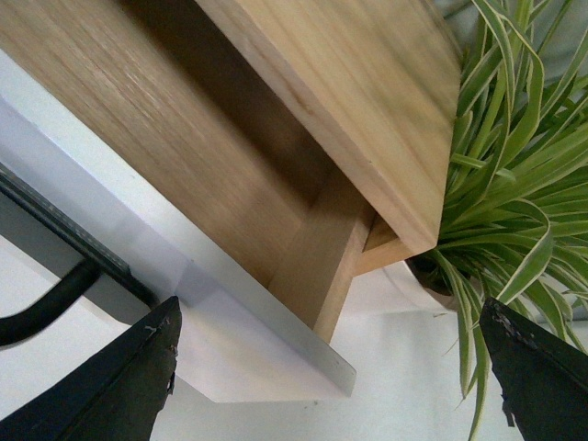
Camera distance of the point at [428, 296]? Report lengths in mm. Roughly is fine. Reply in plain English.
I'd estimate 280 mm.
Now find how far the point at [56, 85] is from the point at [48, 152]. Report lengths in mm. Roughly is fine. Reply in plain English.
roughly 97 mm
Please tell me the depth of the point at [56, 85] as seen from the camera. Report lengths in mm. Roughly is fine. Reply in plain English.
Around 151 mm.
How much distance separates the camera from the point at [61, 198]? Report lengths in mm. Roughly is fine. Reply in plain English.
Around 87 mm.
